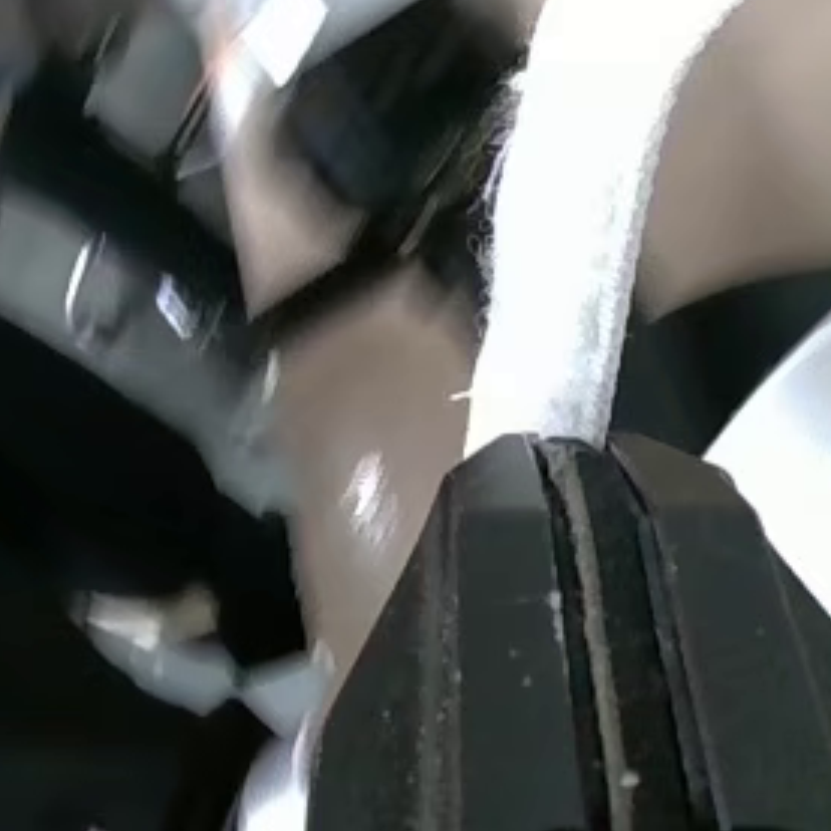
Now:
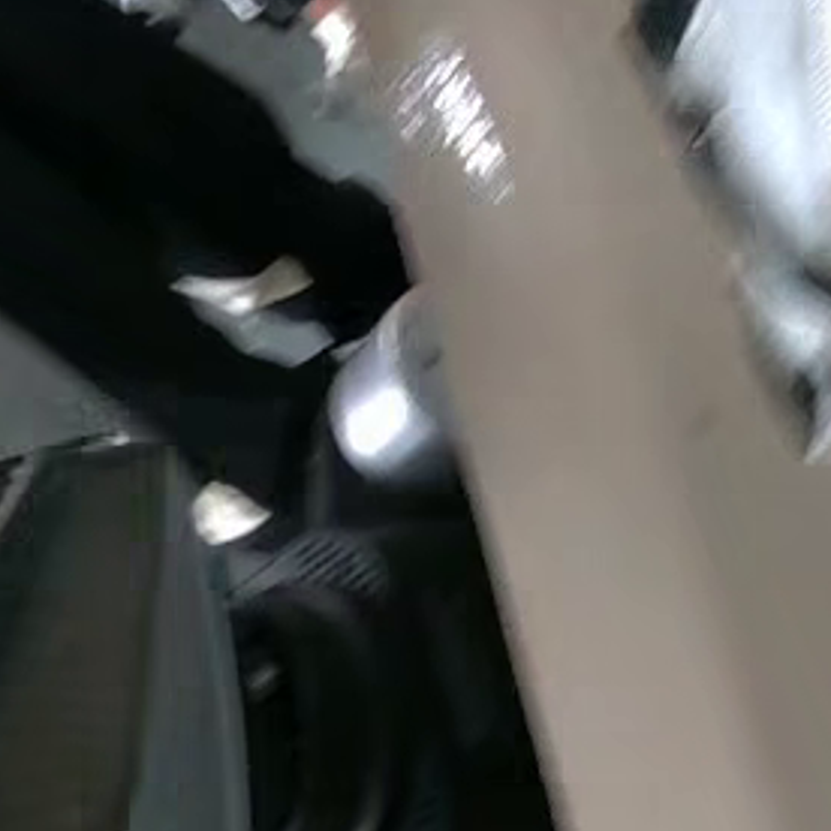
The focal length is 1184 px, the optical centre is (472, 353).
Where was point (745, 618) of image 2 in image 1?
out of view
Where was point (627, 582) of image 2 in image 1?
out of view
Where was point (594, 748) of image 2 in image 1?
out of view
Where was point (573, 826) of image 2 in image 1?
out of view
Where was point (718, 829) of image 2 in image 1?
out of view
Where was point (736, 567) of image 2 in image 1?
out of view
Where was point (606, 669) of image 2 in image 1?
out of view
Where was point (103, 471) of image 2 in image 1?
on the gripper
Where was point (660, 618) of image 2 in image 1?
out of view
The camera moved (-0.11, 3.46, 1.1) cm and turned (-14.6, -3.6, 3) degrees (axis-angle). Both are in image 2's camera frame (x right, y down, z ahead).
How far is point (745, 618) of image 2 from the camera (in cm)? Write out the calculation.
Match in image 1: out of view, so can't triangulate
Depth by eye ~ 19.0 cm
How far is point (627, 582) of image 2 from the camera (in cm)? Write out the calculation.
Match in image 1: out of view, so can't triangulate
Depth by eye ~ 20.6 cm
